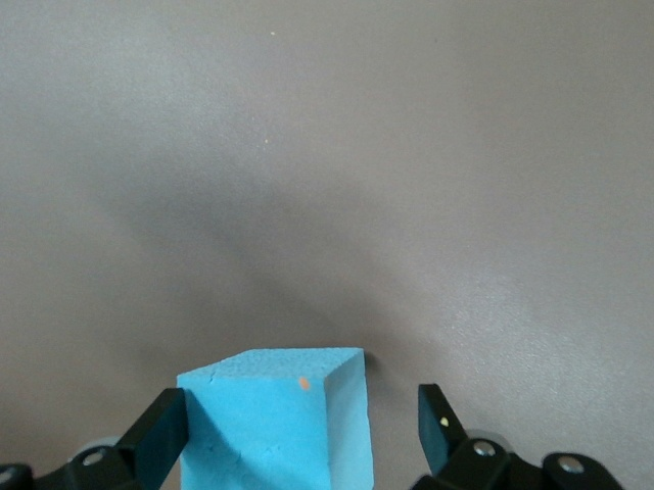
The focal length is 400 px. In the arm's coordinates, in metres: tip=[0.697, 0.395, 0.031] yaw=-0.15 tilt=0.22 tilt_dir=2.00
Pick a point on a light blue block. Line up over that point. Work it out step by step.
Light blue block: pixel (272, 419)
Where the gripper would land: (303, 390)
Gap right in the image ≈ -0.006 m
Gap up in the image ≈ -0.001 m
Image right, in the arm's axes = (cos(yaw), sin(yaw)) = (cos(-0.15), sin(-0.15)) = (0.989, -0.149)
Image up, in the arm's axes = (-sin(yaw), cos(yaw)) = (0.149, 0.989)
Move = gap right · image right + gap up · image up = -0.006 · (0.989, -0.149) + (-0.001) · (0.149, 0.989) = (-0.006, 0.000) m
Target = tip + move = (0.697, 0.395) + (-0.006, 0.000) = (0.691, 0.395) m
Length of the move = √((-0.006)² + 0.000²) = 0.006 m
Lined up already (within 0.02 m)? 0.006 < 0.02, so yes
